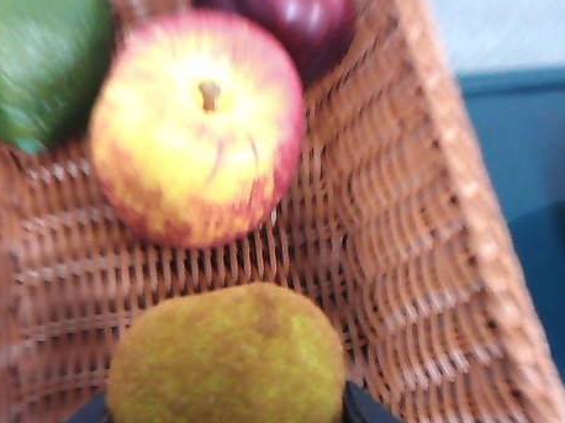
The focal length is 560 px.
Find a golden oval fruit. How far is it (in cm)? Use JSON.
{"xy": [228, 416], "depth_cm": 9.9}
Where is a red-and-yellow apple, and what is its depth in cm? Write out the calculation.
Position in the image: (199, 123)
Edge pixels: (103, 87), (295, 170)
Size in the image = √((295 − 103)² + (170 − 87)²) = 209 px
Actual size ≈ 6.4 cm
Depth = focal length × actual size ÷ size in the image = 560 × 6.4 ÷ 209 = 17.1 cm
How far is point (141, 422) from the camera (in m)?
0.10
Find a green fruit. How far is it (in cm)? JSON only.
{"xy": [31, 51], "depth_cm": 18.9}
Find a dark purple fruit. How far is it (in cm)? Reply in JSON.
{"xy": [290, 8], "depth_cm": 19.1}
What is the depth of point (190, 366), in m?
0.10
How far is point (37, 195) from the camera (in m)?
0.22
